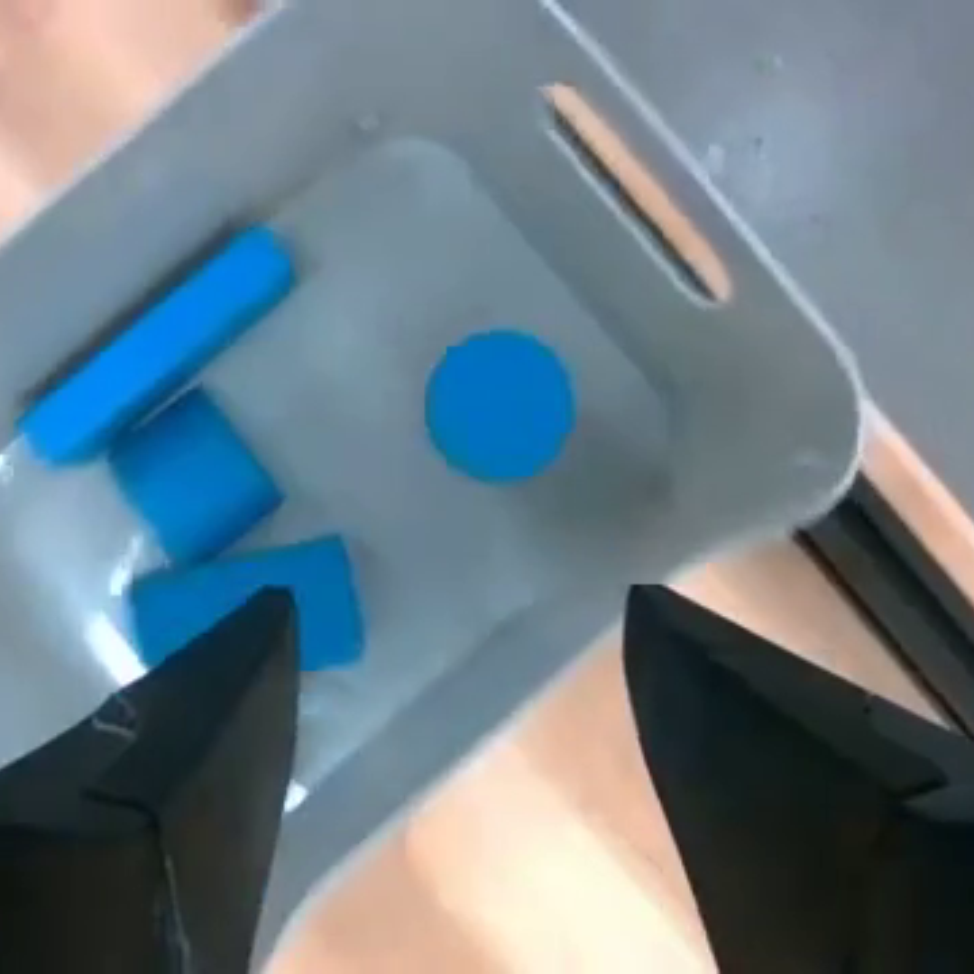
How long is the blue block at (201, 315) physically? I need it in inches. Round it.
3 inches.
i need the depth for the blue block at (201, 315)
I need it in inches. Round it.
8 inches.
